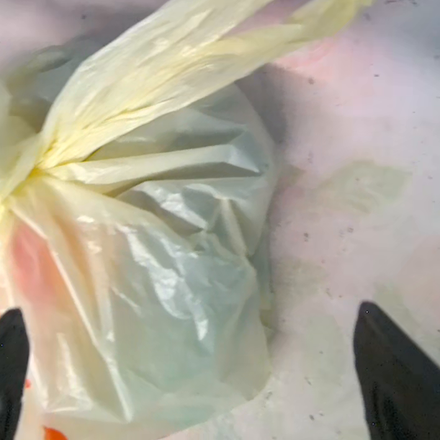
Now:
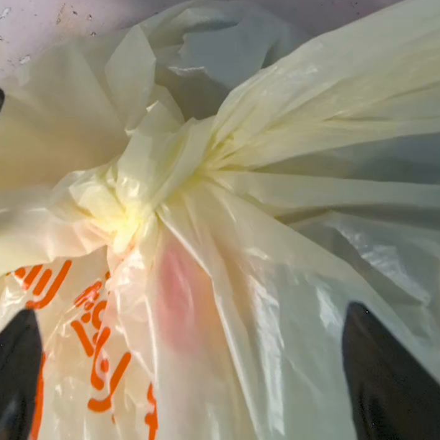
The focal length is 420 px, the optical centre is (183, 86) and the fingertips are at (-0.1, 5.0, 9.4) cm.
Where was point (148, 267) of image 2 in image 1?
[2, 244]
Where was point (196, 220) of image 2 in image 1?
[36, 204]
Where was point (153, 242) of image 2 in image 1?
[5, 226]
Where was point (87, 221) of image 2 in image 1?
out of view
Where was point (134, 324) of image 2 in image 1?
out of view
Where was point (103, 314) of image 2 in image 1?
out of view
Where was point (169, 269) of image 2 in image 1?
[18, 241]
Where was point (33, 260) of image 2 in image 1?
out of view
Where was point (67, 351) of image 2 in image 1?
out of view
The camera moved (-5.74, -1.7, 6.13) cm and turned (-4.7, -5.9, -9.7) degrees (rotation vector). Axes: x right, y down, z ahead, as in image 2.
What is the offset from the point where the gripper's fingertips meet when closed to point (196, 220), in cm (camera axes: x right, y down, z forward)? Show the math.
Same point in image 1: (36, 204)
Lens distortion: small
Without the rotation = (36, 204) rotated by (4.7, 5.9, 9.7) degrees = (71, 143)
Disparity in x = 71 - 196 = -125 px
Pixels from centre = 71 - 183 = -112 px
Depth = (focal length * move right - pixels from centre * move ahead) / disparity = (420 * (-5.74) - (-112) * 6.13) / (-125) = (-2410.8 - (-686.56)) / (-125) = -1724.24 / (-125) = 13.8 cm
Right of the camera ≈ 0.4 cm
Down from the camera ≈ 4.1 cm
Offset = (right, down, depth) - fingertips = (0.4, 4.1, 13.8) - (-0.1, 5.0, 9.4) = (0.5, -0.9, 4.4) cm
Would the fingertips close on that exact spot? no
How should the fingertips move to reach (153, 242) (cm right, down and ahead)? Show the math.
Same point in image 1: (5, 226)
Lens distortion: small
Without the rotation = (5, 226) rotated by (4.7, 5.9, 9.7) degrees = (40, 158)
Disparity in x = 40 - 153 = -113 px
Pixels from centre = 40 - 183 = -143 px
Depth = (focal length * move right - pixels from centre * move ahead) / disparity = (420 * (-5.74) - (-143) * 6.13) / (-113) = (-2410.8 - (-876.59)) / (-113) = -1534.21 / (-113) = 13.6 cm
Right of the camera ≈ -1.0 cm
Down from the camera ≈ 4.7 cm
Offset = (right, down, depth) - fingertips = (-1.0, 4.7, 13.6) - (-0.1, 5.0, 9.4) = (-0.9, -0.3, 4.2) cm
Would the fingertips close on that exact spot? no
